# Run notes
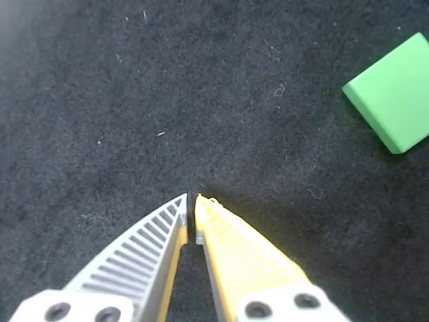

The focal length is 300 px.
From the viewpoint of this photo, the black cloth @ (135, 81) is 13.2 centimeters away.
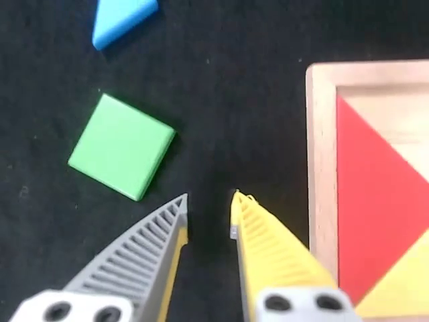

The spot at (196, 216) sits 14.0 centimeters from the camera.
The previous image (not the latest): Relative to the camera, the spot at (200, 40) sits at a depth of 13.1 centimeters.
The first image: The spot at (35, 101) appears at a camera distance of 13.3 centimeters.
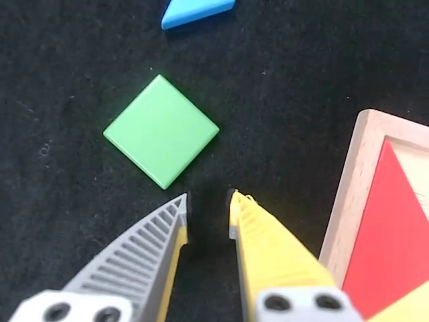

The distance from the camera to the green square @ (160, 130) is 12.7 centimeters.
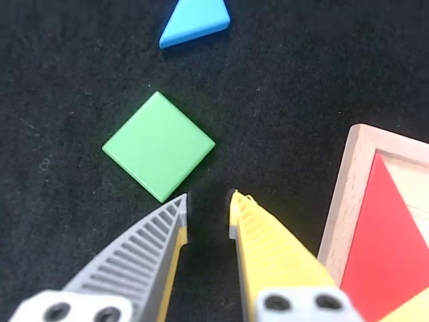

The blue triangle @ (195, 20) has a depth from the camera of 13.8 centimeters.
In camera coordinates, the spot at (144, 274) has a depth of 8.5 centimeters.
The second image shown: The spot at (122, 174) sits 13.0 centimeters from the camera.
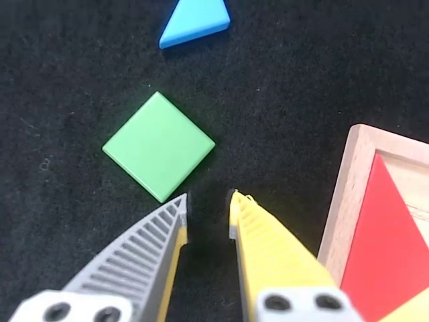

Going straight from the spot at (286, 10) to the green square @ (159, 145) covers 9.3 centimeters.
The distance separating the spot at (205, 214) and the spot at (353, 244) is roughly 7.0 centimeters.
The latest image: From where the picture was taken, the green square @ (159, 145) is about 13.0 centimeters away.
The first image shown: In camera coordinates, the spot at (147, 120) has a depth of 13.2 centimeters.
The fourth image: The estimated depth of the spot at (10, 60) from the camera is 13.4 centimeters.
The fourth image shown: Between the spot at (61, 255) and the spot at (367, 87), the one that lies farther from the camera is the spot at (367, 87).
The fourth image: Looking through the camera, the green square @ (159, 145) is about 13.1 centimeters away.
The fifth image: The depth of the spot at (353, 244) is 14.2 centimeters.
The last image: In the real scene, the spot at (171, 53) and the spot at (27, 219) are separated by 9.7 centimeters, point to point.
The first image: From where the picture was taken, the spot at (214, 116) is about 13.1 centimeters away.
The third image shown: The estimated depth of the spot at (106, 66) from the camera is 13.4 centimeters.
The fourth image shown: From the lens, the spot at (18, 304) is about 12.9 centimeters away.
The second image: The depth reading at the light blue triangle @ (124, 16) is 13.3 centimeters.
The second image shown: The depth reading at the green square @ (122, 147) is 13.0 centimeters.
